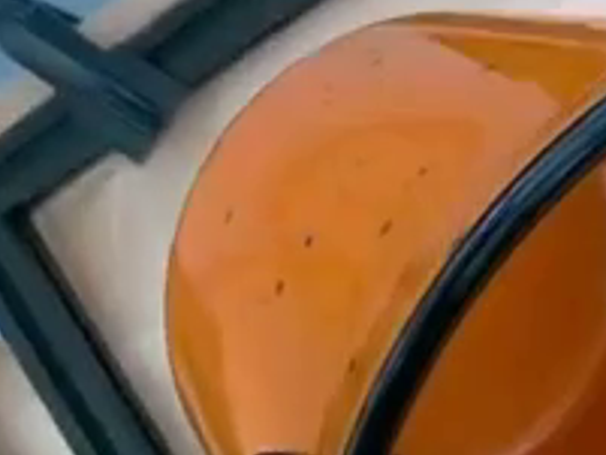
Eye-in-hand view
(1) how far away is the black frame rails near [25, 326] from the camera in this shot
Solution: The black frame rails near [25, 326] sits about 28.8 cm away.
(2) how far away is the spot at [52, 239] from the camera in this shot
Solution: The spot at [52, 239] sits about 29.8 cm away.
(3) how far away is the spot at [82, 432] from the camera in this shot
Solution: The spot at [82, 432] sits about 28.3 cm away.
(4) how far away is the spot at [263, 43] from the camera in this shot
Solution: The spot at [263, 43] sits about 28.2 cm away.
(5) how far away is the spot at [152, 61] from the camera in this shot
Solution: The spot at [152, 61] sits about 27.9 cm away.
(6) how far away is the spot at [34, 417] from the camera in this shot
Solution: The spot at [34, 417] sits about 30.3 cm away.
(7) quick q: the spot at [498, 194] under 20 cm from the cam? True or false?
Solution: true
